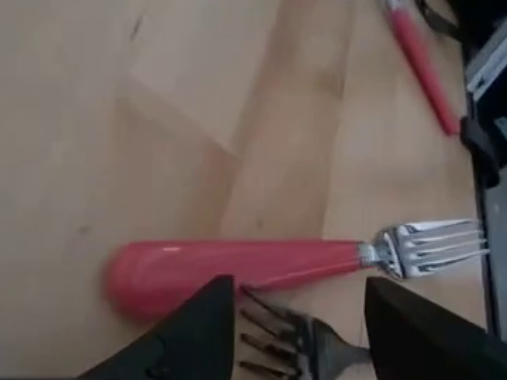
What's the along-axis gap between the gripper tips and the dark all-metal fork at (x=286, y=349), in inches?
That'd be 1 inch.
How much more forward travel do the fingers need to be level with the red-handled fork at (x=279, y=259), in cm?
That'd be 4 centimeters.
